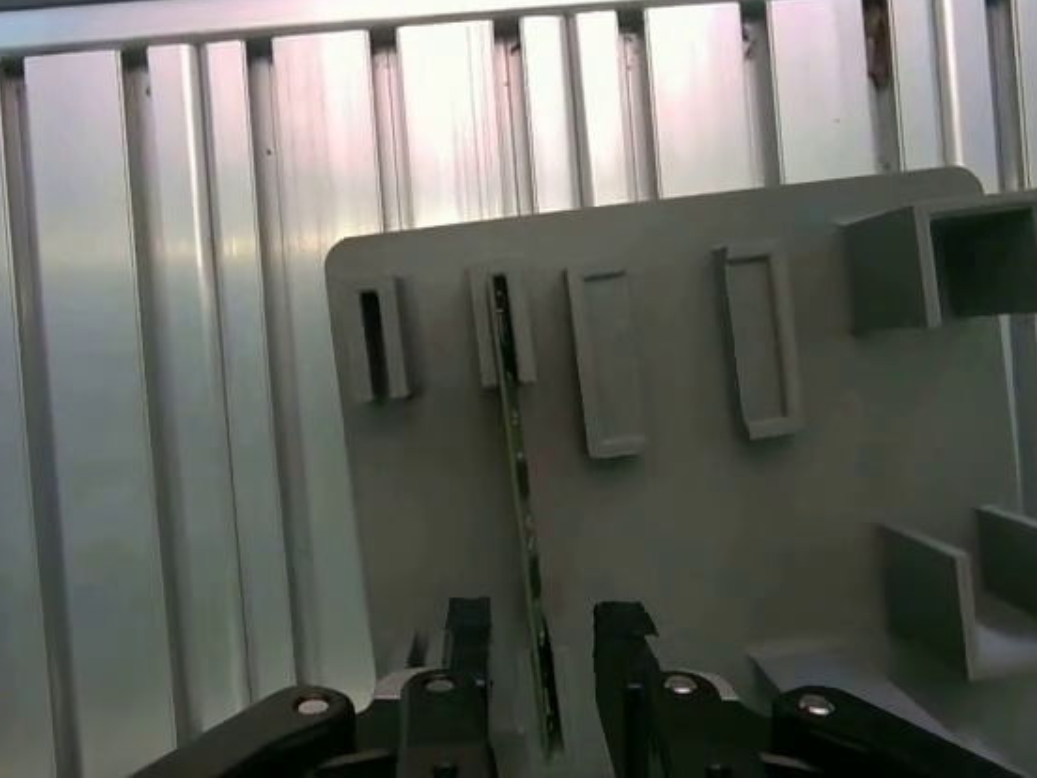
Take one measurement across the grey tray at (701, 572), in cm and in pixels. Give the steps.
Actual size ≈ 20.4 cm
Edges: (361, 529), (1012, 469)
Size in pixels = sqrt((1012 - 361)^2 + (529 - 469)^2) = 654 px
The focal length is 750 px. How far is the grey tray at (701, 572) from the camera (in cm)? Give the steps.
Distance = focal length * actual size / size in pixels = 750 * 20.4 / 654 = 23.4 cm
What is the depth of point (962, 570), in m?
0.19
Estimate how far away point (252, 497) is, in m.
0.24
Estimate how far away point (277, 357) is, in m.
0.24
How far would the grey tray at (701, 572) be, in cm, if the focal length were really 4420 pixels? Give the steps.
Distance = focal length * actual size / size in pixels = 4420 * 20.4 / 654 = 137.9 cm
